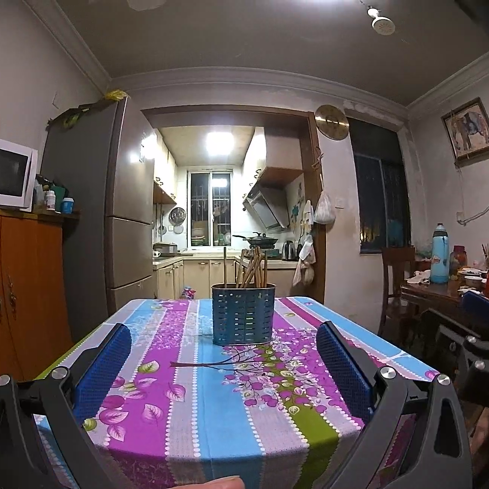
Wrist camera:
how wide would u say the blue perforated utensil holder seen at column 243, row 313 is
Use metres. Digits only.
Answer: 0.14
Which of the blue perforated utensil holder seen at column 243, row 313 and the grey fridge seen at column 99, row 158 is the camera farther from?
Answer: grey fridge
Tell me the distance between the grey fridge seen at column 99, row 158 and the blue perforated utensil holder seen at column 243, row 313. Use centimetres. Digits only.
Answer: 105
